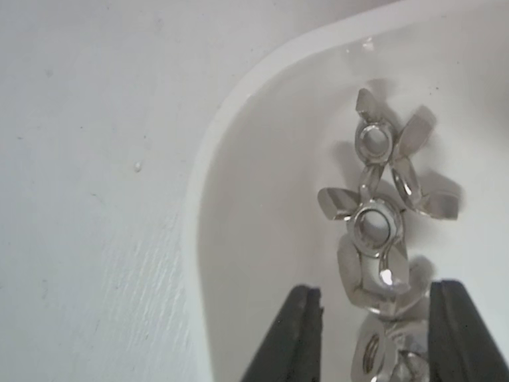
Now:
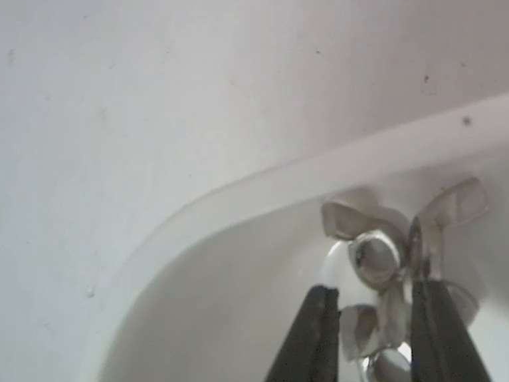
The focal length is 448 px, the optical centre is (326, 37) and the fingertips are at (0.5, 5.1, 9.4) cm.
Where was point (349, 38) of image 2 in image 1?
out of view
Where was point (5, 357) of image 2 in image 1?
[52, 222]
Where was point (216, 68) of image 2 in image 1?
out of view
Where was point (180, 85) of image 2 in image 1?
[229, 3]
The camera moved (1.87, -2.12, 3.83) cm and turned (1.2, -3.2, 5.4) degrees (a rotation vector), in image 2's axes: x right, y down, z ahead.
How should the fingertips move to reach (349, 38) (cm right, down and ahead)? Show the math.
In image 1: out of view, so can't triangulate
Estimated depth ≈ 13.3 cm
Right of the camera = (x − centre x) × depth / focal length = (349 − 326) × 13.3 / 448 = 0.7 cm
Down from the camera = (y − centre y) × depth / focal length = (38 − 37) × 13.3 / 448 = 0.0 cm
Offset = (right, down, depth) − fingertips = (0.7, 0.0, 13.3) − (0.5, 5.1, 9.4) = (0.2, -5.1, 3.9) cm
Between the fingers? no
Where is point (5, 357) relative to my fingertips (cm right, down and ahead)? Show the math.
In image 1: (52, 222)
Lens distortion: small
Without the rotation = (52, 222) rotated by (-1.2, 3.2, -5.4) degrees = (101, 251)
Parallax in y = 251 − 357 = -106 px
Pixels from centre = 251 − 37 = 214 px
Depth = (focal length × move down − pixels from centre × move ahead) / parallax = (448 × (-2.12) − 214 × 3.83) / (-106) = (-949.76 − 819.62) / (-106) = -1769.38 / (-106) = 16.7 cm
Right of the camera ≈ -12.1 cm
Down from the camera ≈ 11.2 cm
Offset = (right, down, depth) − fingertips = (-12.1, 11.2, 16.7) − (0.5, 5.1, 9.4) = (-12.6, 6.1, 7.3) cm
Between the fingers? no
